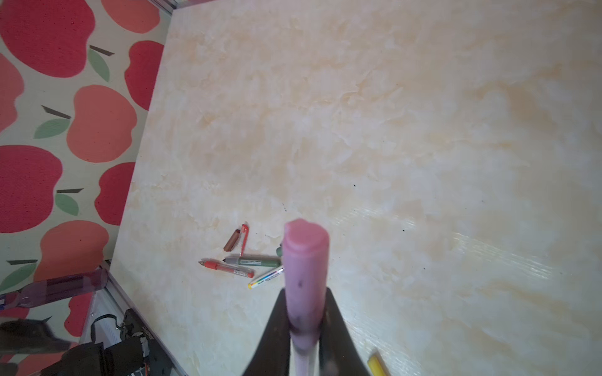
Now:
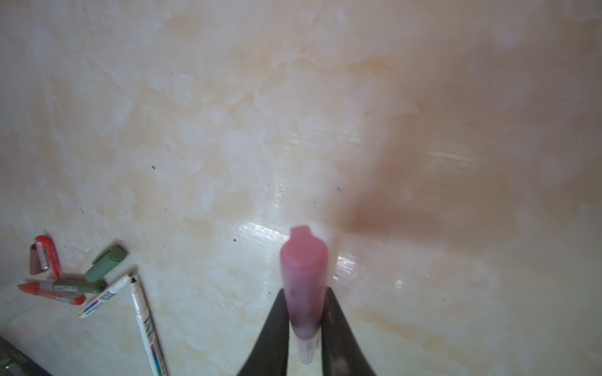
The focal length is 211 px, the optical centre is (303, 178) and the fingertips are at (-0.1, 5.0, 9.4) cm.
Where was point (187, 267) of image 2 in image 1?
[358, 250]
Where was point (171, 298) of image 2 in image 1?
[336, 274]
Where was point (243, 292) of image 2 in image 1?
[402, 269]
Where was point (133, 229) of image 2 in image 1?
[323, 222]
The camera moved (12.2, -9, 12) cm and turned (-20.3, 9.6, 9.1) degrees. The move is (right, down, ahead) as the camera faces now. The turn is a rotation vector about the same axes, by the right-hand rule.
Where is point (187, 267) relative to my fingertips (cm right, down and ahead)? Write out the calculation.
Same point in image 1: (358, 250)
Lens distortion: small
With the camera's turn undone = (358, 250) rotated by (20.3, -9.6, -9.1) degrees = (324, 166)
Disparity in x = 324 - 187 = 137 px
Pixels from centre = 324 - 303 = 21 px
Depth = (focal length * move right - pixels from centre * move ahead) / disparity = (211 * 12.2 - 21 * 12) / 137 = (2574.2 - 252) / 137 = 2322.2 / 137 = 17.0 cm
Right of the camera ~ -9.5 cm
Down from the camera ~ 6.7 cm
Offset = (right, down, depth) - fingertips = (-9.5, 6.7, 17.0) - (-0.1, 5.0, 9.4) = (-9.4, 1.7, 7.6) cm
Is that point where the fingertips would close? no
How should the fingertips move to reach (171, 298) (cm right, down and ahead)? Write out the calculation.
Same point in image 1: (336, 274)
Lens distortion: small
With the camera's turn undone = (336, 274) rotated by (20.3, -9.6, -9.1) degrees = (307, 190)
Disparity in x = 307 - 171 = 136 px
Pixels from centre = 307 - 303 = 4 px
Depth = (focal length * move right - pixels from centre * move ahead) / disparity = (211 * 12.2 - 4 * 12) / 136 = (2574.2 - 48) / 136 = 2526.2 / 136 = 18.6 cm
Right of the camera ~ -11.7 cm
Down from the camera ~ 10.0 cm
Offset = (right, down, depth) - fingertips = (-11.7, 10.0, 18.6) - (-0.1, 5.0, 9.4) = (-11.6, 5.0, 9.2) cm
Is that point where the fingertips would close? no
